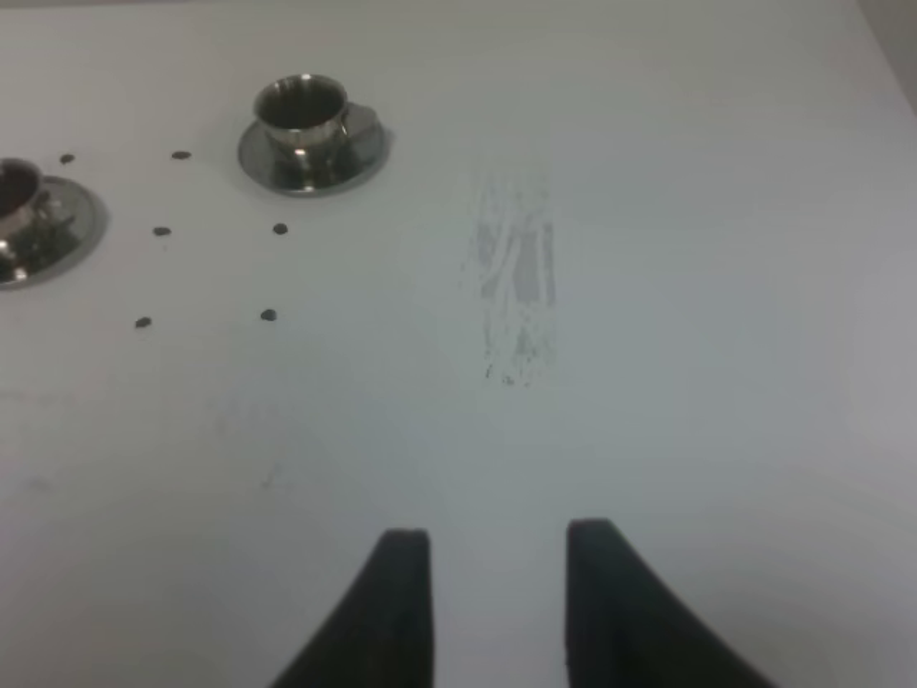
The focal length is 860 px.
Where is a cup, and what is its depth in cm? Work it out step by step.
Location: (301, 111)
Edge pixels: (260, 122), (344, 122)
Apparent size = 344 − 260 = 84 px
Actual size ≈ 5.1 cm
Distance from the camera = focal length × actual size ÷ apparent size = 860 × 5.1 ÷ 84 = 52.2 cm
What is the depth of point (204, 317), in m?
0.478
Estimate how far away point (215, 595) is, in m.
0.372
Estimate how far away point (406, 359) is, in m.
0.451
